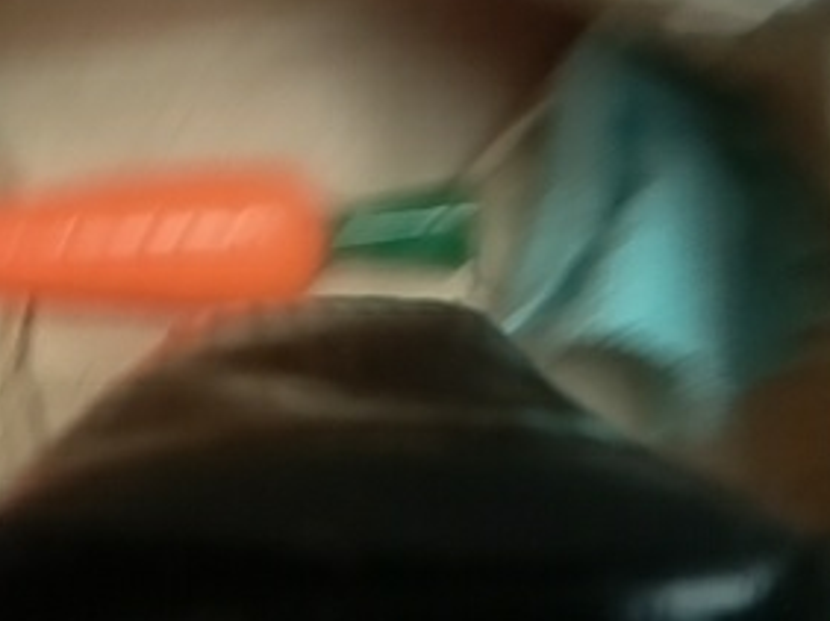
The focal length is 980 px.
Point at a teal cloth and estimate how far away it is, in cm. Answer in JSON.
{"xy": [681, 251], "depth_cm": 16.8}
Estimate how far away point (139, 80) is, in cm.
20.7
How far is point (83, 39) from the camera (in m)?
0.203
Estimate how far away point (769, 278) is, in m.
0.195
